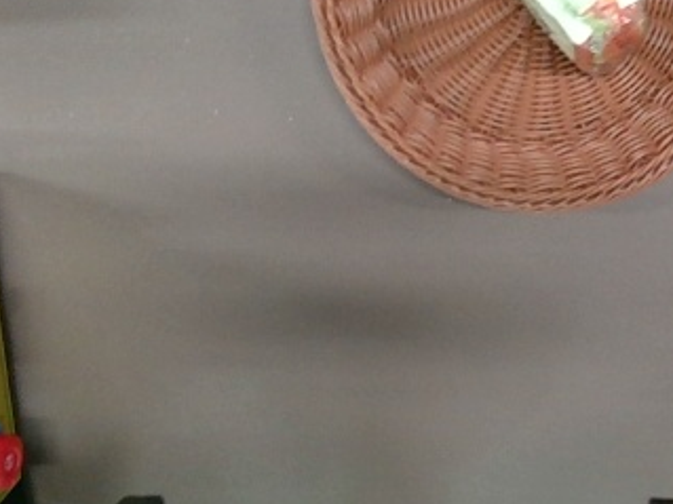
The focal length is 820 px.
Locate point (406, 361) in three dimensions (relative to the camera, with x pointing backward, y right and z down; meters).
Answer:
(-0.653, 0.057, 0.087)

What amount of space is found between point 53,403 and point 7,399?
0.117 ft

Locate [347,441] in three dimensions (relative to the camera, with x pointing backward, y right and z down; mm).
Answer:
(-683, 10, 157)

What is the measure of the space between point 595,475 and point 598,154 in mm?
281

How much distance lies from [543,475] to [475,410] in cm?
8.4

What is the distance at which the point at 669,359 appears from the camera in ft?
2.032

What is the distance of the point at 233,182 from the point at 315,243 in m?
0.075

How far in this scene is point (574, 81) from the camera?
21.89 inches

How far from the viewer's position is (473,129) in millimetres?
570

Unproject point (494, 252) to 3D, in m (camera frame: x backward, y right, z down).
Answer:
(-0.613, 0.121, 0.000)

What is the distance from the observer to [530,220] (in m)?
0.601

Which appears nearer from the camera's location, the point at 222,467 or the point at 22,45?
the point at 22,45

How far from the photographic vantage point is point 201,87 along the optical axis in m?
0.607

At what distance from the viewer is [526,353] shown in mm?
635

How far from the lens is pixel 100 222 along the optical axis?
652mm

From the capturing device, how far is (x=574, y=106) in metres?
0.561

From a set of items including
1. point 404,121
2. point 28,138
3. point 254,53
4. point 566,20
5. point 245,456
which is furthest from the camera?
point 245,456

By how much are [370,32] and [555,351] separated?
283 millimetres

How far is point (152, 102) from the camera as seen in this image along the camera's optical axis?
61.6 centimetres

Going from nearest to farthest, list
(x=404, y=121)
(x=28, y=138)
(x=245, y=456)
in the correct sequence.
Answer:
(x=404, y=121), (x=28, y=138), (x=245, y=456)

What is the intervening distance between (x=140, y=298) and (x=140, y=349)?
0.043m

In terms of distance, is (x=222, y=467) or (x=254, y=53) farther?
(x=222, y=467)

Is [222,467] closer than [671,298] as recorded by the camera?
No
